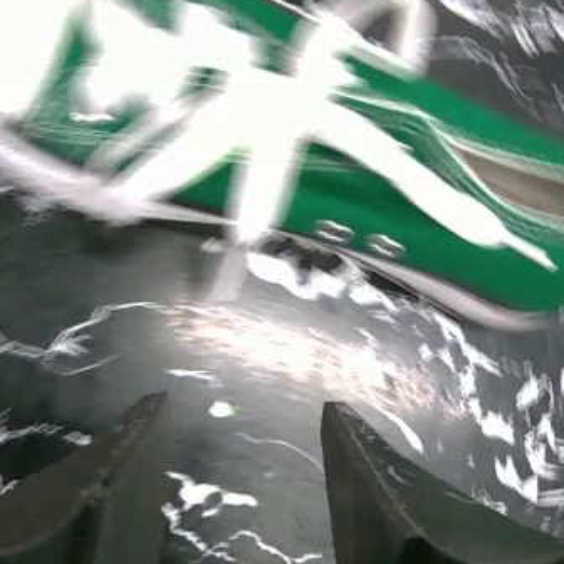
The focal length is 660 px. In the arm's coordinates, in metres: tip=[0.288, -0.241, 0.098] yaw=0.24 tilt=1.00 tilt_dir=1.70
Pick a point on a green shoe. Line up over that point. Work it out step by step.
Green shoe: at (138, 86)
Going straight down, the gripper lands at: (206, 415)
Offset right in the picture ≈ -0.028 m
Offset up in the picture ≈ 0.093 m
Picture right, in the arm's axes = (cos(yaw), sin(yaw)) = (cos(0.24), sin(0.24)) = (0.971, 0.238)
Picture up, in the arm's axes = (-sin(yaw), cos(yaw)) = (-0.238, 0.971)
Move = offset right · picture right + offset up · picture up = -0.028 · (0.971, 0.238) + 0.093 · (-0.238, 0.971) = (-0.049, 0.084) m
New position = tip + move = (0.288, -0.241) + (-0.049, 0.084) = (0.239, -0.157) m
Distance to move = √((-0.049)² + 0.084²) = 0.097 m
Lined up before the move (within 0.02 m)? 0.097 ≥ 0.02, so no
